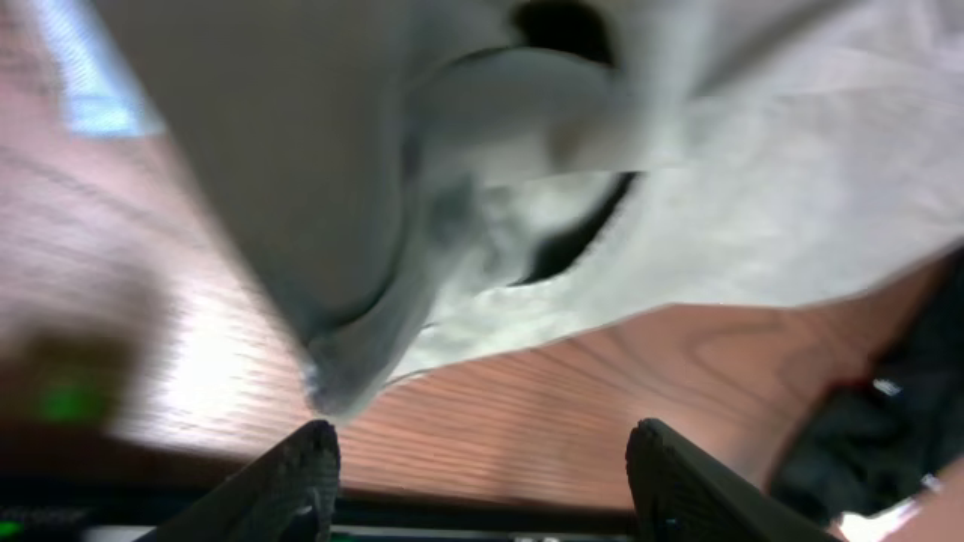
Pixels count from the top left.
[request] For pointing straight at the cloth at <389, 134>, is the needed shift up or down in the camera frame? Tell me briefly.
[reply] Up, in its own frame.
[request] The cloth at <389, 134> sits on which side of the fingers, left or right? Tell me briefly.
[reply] Left, judging by the image.
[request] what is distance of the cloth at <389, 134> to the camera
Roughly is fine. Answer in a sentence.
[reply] I'd say 0.20 metres.
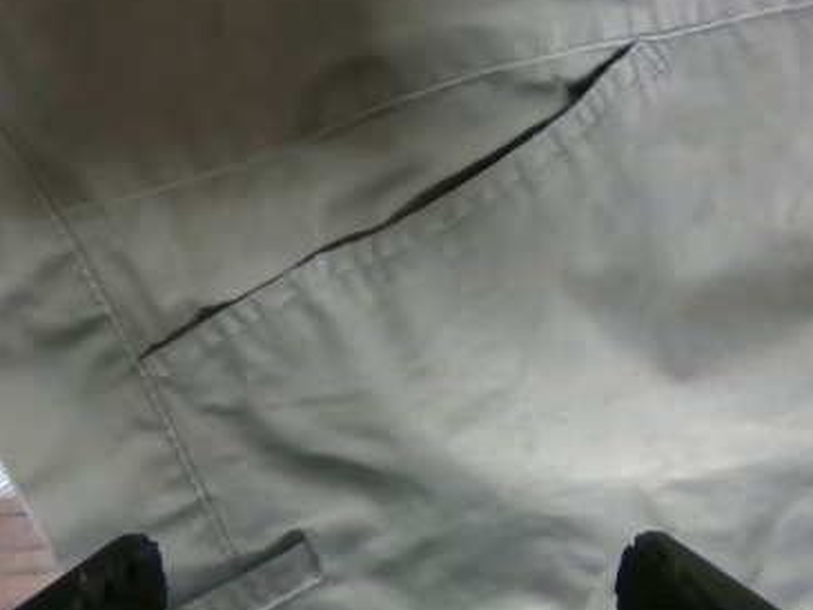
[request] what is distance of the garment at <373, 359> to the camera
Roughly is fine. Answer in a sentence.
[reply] I'd say 0.20 metres.
